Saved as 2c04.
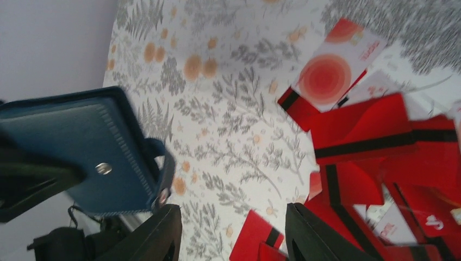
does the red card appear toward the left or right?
right

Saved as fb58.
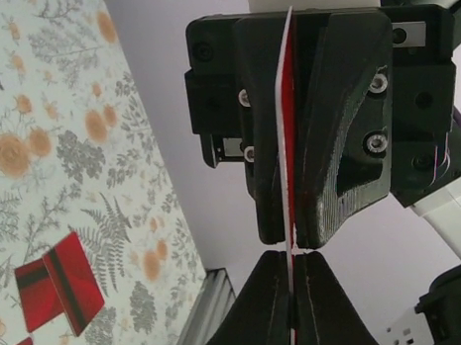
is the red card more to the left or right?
left

